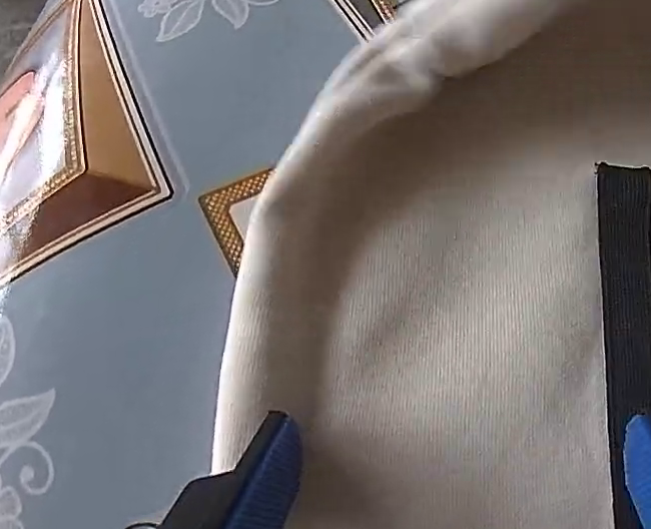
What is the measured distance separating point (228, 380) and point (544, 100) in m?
0.12

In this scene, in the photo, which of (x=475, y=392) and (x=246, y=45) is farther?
(x=246, y=45)

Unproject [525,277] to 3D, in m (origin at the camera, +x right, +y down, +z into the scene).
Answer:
(0.048, 0.003, 0.143)

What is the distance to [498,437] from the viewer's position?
12.5cm

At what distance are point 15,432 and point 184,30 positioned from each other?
13.3cm

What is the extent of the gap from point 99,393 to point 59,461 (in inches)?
0.76

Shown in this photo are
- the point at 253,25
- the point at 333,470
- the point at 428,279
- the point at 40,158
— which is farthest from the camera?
the point at 253,25

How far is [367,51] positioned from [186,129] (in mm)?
58

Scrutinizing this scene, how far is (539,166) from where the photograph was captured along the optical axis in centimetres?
16.0

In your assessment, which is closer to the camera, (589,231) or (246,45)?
(589,231)

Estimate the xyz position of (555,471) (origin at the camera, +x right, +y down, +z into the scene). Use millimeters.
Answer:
(48, 45, 121)

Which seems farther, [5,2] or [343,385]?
[5,2]

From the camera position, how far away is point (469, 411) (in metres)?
0.13

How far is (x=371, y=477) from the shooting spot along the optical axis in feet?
0.40

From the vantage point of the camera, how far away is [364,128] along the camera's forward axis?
0.15 meters

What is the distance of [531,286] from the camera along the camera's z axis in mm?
142

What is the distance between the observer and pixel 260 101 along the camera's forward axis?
0.582 feet

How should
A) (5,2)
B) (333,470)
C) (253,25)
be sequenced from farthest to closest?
(5,2) > (253,25) > (333,470)

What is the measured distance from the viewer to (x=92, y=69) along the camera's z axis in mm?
188

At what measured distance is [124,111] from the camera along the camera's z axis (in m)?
0.18

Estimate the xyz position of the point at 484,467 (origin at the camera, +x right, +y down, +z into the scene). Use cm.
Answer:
(3.2, 4.3, 12.3)

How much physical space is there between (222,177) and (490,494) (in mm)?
105

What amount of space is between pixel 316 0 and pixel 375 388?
13.7 centimetres
